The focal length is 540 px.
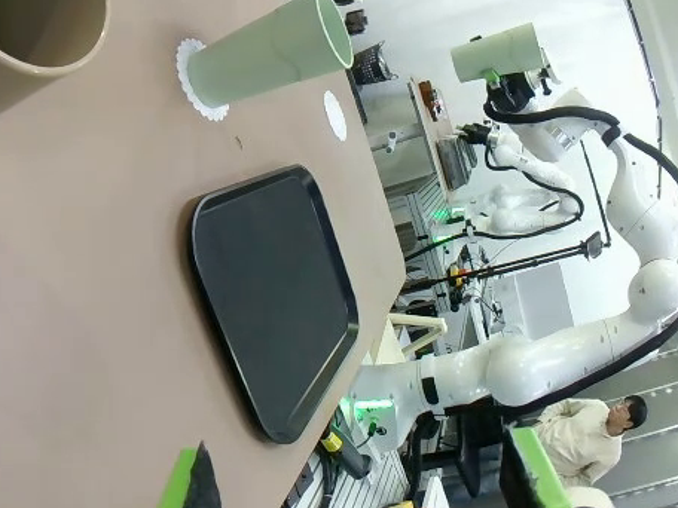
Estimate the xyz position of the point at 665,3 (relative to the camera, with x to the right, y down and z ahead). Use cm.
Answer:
(223.6, -175.6, 296.5)

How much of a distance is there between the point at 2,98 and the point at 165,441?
298mm

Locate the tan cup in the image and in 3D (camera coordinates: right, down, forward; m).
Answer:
[5, 9], at (-0.154, -0.111, 0.195)

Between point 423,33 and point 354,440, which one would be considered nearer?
point 354,440

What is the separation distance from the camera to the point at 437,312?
2.59m

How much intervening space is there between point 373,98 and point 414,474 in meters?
2.08

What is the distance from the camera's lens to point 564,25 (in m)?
2.69

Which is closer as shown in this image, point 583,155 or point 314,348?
point 314,348

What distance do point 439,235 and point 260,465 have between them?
2174mm

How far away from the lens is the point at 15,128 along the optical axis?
310mm

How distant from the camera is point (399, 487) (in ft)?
3.95

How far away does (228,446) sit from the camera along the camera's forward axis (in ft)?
1.48

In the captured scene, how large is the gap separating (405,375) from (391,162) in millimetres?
1616

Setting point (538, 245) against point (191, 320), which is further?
point (538, 245)

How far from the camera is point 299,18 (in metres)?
0.48

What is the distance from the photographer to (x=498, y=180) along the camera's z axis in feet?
9.25

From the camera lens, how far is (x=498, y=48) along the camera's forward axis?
874 mm

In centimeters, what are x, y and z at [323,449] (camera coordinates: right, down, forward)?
(-3.0, 34.5, 91.1)
